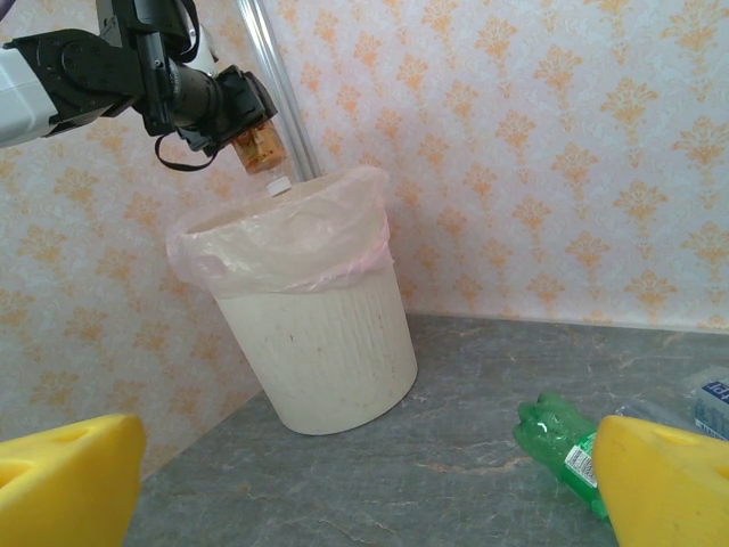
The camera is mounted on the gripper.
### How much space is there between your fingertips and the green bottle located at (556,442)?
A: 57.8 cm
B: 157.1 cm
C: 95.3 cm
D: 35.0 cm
D

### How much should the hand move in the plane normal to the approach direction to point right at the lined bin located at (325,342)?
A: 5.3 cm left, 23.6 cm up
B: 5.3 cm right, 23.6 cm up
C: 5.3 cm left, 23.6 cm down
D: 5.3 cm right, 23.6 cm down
C

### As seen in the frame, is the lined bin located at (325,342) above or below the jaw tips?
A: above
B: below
A

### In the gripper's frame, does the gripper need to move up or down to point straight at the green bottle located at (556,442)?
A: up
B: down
B

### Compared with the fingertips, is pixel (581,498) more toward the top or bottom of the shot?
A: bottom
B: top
A

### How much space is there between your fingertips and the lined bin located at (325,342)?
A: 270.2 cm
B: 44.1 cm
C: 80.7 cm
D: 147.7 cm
B

